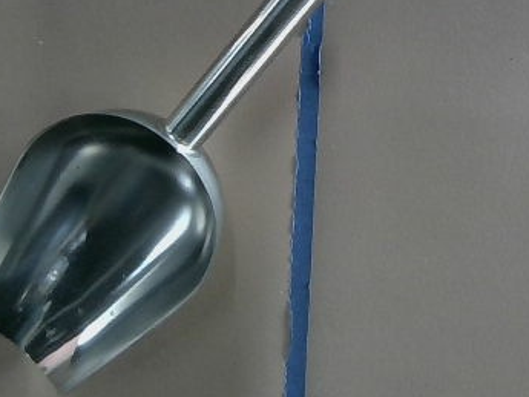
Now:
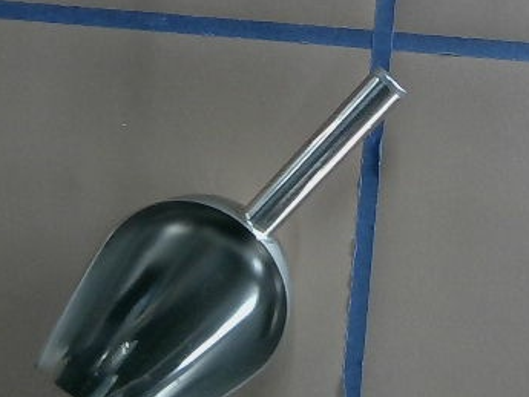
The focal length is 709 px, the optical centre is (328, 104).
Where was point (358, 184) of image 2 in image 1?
[296, 97]
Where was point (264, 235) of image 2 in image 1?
[188, 149]
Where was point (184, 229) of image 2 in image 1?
[105, 147]
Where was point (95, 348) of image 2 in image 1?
[18, 280]
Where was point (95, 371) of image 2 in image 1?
[20, 305]
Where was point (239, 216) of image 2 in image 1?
[159, 130]
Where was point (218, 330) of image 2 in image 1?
[146, 254]
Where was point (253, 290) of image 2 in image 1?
[183, 210]
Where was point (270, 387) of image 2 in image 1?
[212, 316]
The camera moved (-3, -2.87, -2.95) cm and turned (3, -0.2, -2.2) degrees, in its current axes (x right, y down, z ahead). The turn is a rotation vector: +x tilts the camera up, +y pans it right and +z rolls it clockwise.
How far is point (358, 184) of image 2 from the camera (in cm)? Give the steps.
Same point in image 1: (296, 97)
Lens distortion: small
Corrected for the turn = (296, 97) rotated by (-3, 0.2, 2.2) degrees = (298, 133)
Disparity in x = 298 - 358 = -60 px
Pixels from centre = 298 - 328 = -30 px
Depth = (focal length * move right - pixels from centre * move ahead) / disparity = (709 * (-3) - (-30) * (-2.95)) / (-60) = (-2127 - 88.5) / (-60) = -2215.5 / (-60) = 36.9 cm
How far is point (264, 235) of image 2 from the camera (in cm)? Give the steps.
Same point in image 1: (188, 149)
Lens distortion: small
Corrected for the turn = (188, 149) rotated by (-3, 0.2, 2.2) degrees = (188, 181)
Disparity in x = 188 - 264 = -76 px
Pixels from centre = 188 - 328 = -140 px
Depth = (focal length * move right - pixels from centre * move ahead) / disparity = (709 * (-3) - (-140) * (-2.95)) / (-76) = (-2127 - 413) / (-76) = -2540 / (-76) = 33.4 cm
